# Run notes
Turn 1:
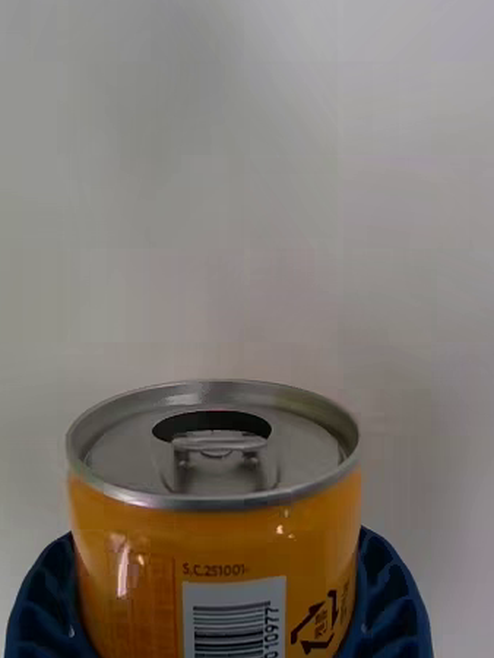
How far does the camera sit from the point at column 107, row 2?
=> 16.3 cm
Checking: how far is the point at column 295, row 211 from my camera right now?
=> 15.7 cm
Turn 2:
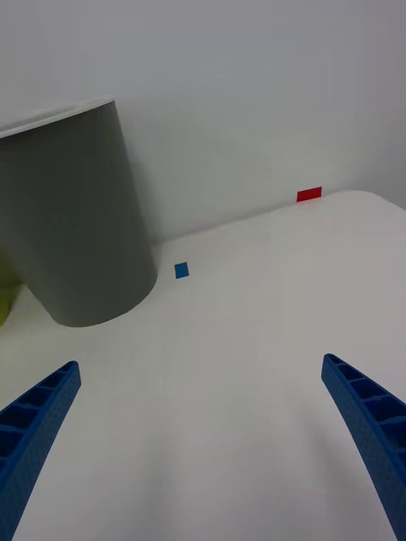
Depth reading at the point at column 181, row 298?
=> 41.6 cm
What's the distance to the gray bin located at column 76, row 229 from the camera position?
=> 33.9 cm
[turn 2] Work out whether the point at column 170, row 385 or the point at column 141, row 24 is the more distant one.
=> the point at column 141, row 24
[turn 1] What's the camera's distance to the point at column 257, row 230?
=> 15.9 cm
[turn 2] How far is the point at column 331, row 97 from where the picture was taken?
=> 48.6 cm
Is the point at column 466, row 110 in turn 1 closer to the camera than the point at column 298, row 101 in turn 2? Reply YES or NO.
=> YES
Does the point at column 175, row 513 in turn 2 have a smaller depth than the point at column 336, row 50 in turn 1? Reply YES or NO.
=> NO
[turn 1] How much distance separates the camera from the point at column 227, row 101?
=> 15.9 cm
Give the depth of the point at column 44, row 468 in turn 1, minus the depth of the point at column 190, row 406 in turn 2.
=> -11.4 cm
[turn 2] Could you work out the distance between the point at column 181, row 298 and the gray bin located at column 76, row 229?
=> 15.0 cm
